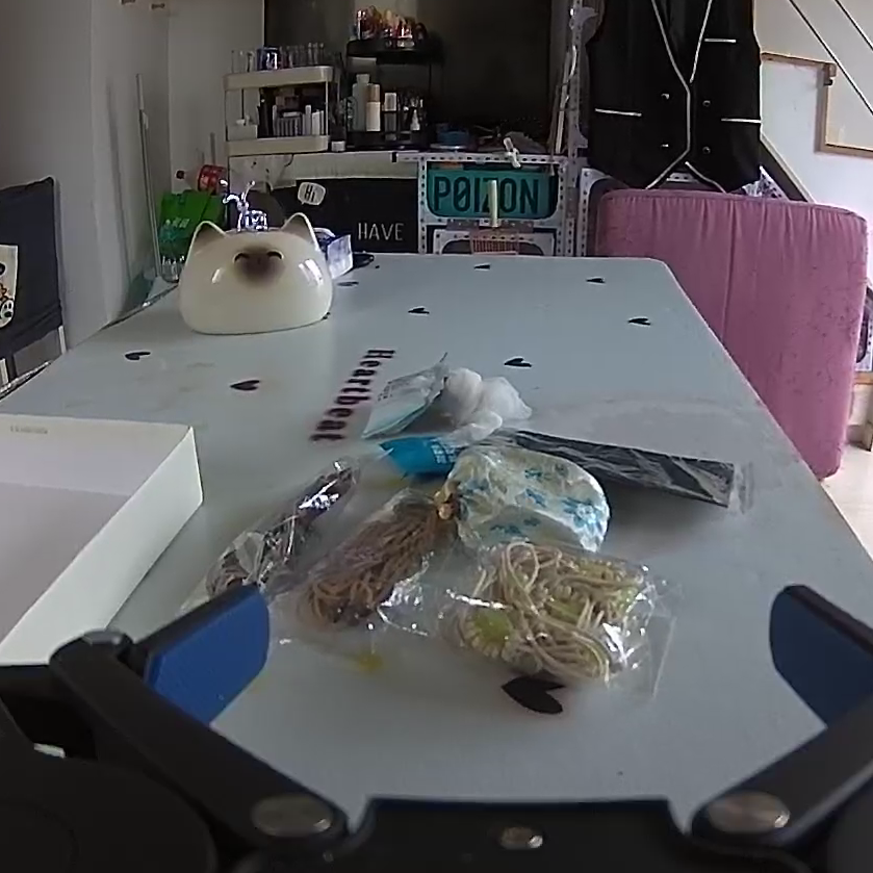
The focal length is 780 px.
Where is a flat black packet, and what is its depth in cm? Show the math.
Position in the image: (639, 472)
Opposite edges: (495, 436), (742, 488)
Size in pixels = √((742 − 495)² + (488 − 436)²) = 252 px
Real size ≈ 17.3 cm
Distance from the camera = focal length × real size ÷ size in pixels = 780 × 17.3 ÷ 252 = 53.5 cm
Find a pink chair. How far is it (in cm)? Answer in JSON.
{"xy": [735, 292], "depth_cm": 192.6}
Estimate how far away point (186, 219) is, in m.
2.324
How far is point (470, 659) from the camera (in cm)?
33.3
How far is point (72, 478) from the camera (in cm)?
44.7
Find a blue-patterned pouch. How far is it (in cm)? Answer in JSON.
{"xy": [531, 496], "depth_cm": 40.6}
